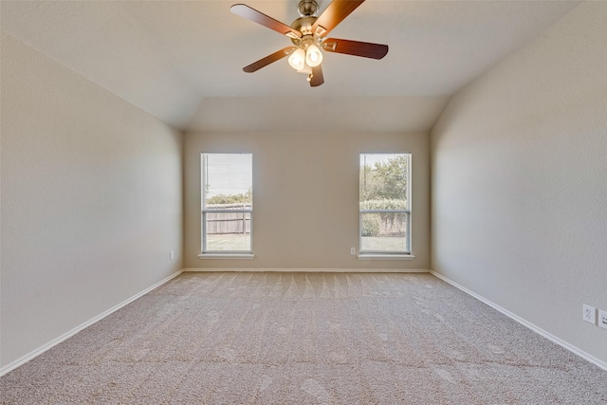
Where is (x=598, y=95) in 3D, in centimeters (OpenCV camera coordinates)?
(214, -78, 173)

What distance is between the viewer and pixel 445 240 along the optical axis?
141 inches

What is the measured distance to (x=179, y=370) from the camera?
1.70 meters

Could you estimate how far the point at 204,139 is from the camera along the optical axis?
158 inches

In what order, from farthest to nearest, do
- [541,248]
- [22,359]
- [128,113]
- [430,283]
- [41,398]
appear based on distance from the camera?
[430,283] → [128,113] → [541,248] → [22,359] → [41,398]

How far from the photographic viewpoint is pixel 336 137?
3975mm

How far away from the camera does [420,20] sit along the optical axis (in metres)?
2.04

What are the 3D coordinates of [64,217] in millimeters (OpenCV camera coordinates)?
(-2082, 132, 2082)

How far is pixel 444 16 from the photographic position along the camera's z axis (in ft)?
6.57

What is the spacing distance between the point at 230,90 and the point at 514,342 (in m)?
4.06

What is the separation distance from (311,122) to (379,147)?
3.96 ft

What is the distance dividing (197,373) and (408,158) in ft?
12.9

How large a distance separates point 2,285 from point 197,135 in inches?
115

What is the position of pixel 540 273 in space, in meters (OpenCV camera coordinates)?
(2.13, 0.64, 2.15)

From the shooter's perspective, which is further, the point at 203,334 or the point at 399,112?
the point at 399,112

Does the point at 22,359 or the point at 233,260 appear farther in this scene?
the point at 233,260

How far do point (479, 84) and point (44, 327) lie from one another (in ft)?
16.1

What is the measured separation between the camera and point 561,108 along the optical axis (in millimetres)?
1961

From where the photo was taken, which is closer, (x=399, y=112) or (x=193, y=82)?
(x=193, y=82)

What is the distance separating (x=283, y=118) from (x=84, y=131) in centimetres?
238

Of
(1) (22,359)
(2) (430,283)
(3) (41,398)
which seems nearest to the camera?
(3) (41,398)

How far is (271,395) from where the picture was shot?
148 centimetres

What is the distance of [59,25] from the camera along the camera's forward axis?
1.81 metres
